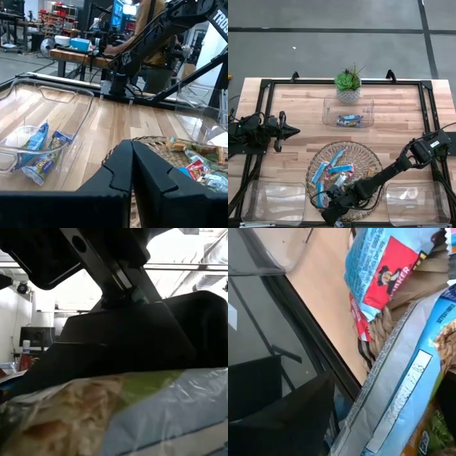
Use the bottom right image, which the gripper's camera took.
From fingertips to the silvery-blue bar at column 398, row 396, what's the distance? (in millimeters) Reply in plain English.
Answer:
Measured at the fingertips, my distance to the silvery-blue bar at column 398, row 396 is 32mm.
